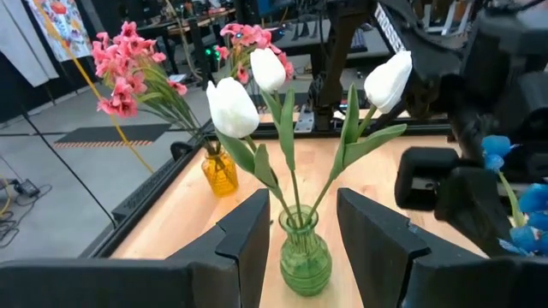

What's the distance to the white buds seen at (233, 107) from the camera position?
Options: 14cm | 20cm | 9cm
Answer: 20cm
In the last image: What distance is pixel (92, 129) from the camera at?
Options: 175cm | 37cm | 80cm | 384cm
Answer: 384cm
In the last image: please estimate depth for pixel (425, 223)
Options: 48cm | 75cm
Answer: 48cm
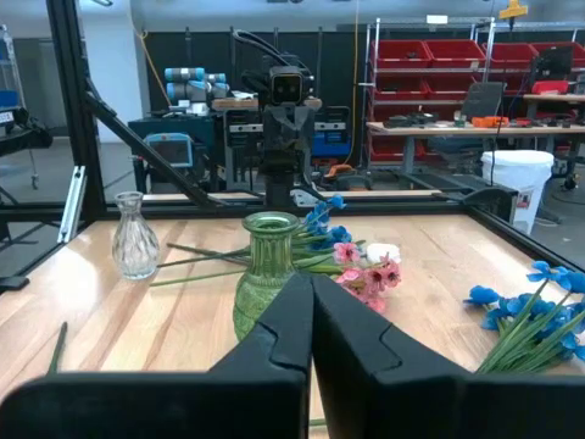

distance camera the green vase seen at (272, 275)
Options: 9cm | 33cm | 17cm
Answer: 33cm
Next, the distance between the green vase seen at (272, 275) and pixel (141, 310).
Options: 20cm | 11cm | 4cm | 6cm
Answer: 20cm
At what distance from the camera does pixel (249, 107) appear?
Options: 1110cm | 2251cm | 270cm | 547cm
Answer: 270cm
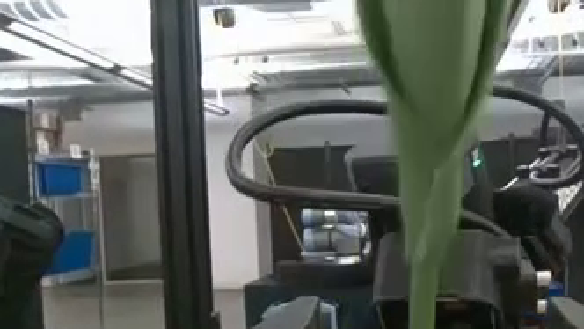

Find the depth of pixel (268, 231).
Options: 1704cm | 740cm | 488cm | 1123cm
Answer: 488cm
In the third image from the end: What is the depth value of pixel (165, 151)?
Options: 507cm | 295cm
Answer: 295cm
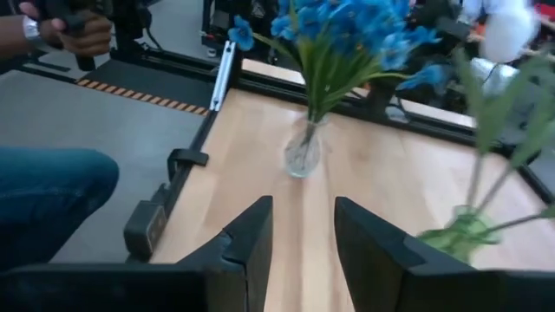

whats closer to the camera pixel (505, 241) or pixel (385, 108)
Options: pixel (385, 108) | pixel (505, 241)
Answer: pixel (505, 241)
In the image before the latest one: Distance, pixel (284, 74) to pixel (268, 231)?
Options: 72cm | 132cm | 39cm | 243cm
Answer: 132cm
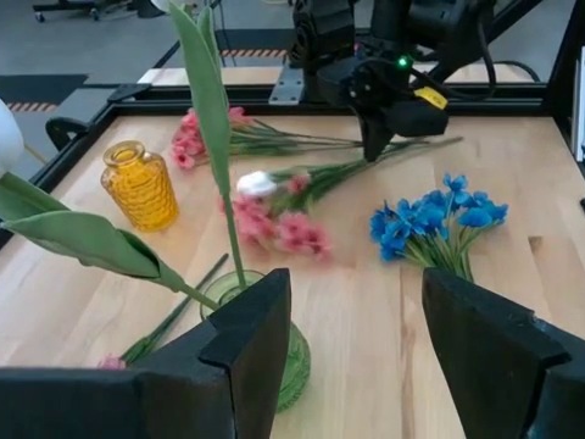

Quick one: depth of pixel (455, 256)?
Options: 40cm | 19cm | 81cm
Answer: 40cm
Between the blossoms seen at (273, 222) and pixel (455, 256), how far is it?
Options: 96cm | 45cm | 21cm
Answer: 21cm
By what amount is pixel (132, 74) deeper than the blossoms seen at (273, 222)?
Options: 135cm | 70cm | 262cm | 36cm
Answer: 262cm
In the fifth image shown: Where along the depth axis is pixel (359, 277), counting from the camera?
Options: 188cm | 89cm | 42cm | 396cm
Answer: 42cm
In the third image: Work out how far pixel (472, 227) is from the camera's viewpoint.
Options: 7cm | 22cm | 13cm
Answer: 22cm
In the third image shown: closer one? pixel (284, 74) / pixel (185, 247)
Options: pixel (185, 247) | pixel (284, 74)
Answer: pixel (185, 247)
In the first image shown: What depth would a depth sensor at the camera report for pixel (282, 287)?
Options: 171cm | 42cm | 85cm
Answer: 42cm
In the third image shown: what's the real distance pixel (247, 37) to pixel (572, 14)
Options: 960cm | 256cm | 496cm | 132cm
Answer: 256cm
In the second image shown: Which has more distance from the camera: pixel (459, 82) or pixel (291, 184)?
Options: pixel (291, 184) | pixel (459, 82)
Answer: pixel (459, 82)
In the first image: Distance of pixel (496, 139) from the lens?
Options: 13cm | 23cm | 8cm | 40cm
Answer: 23cm
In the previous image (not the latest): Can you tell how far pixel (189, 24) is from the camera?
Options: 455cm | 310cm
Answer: 310cm
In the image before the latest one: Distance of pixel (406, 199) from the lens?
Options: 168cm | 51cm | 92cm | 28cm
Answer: 51cm
